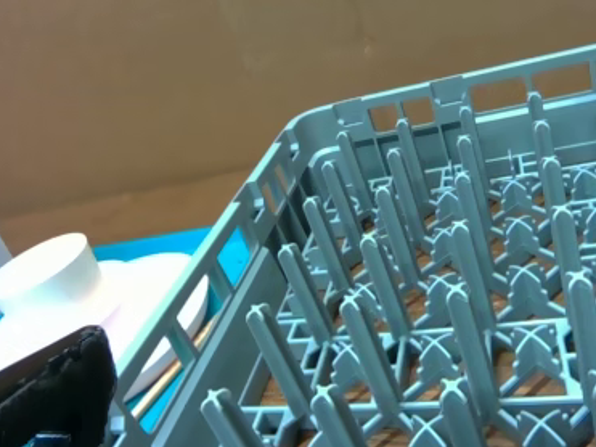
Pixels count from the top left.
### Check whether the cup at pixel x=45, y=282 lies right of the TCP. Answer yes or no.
no

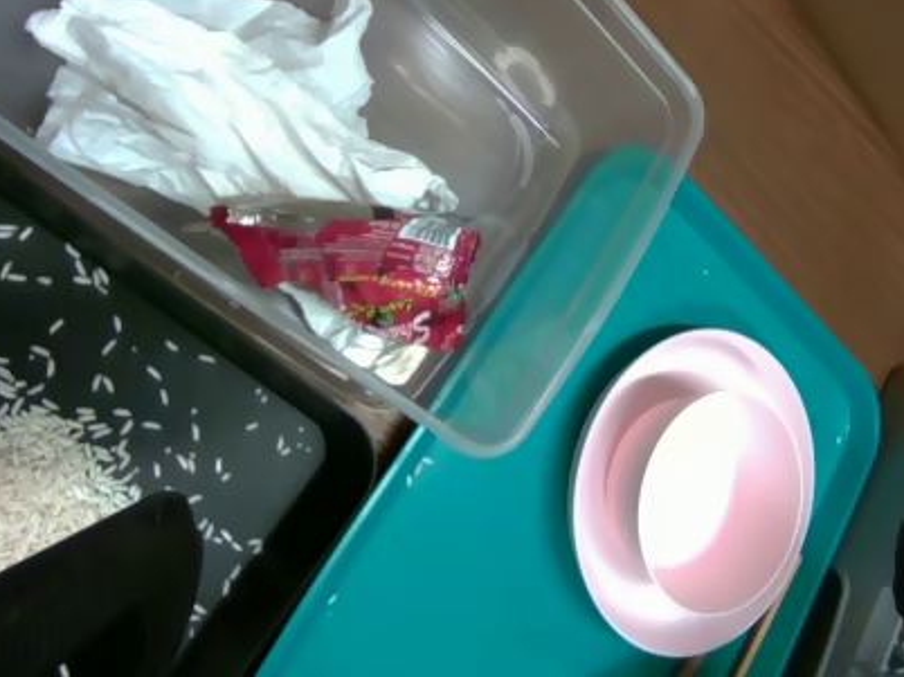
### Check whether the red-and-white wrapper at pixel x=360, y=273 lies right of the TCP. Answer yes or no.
no

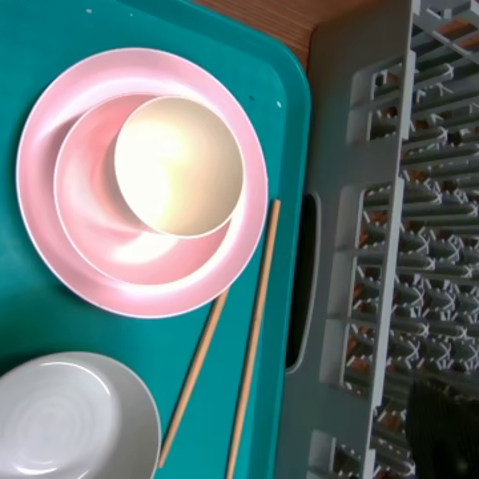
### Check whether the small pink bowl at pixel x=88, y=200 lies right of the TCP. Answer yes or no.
no

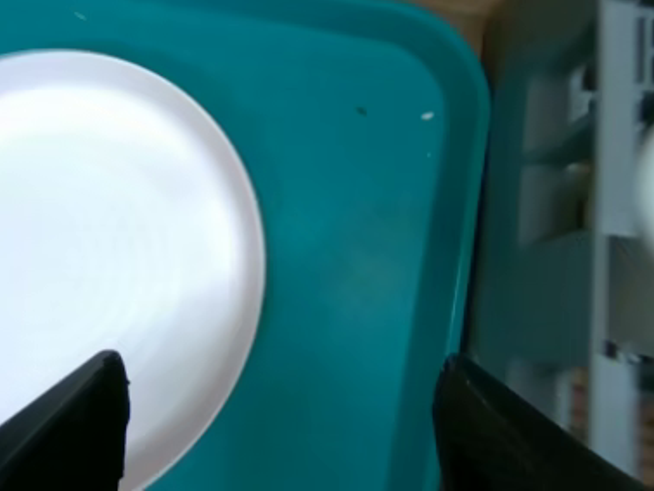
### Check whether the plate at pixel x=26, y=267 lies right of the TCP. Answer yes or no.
no

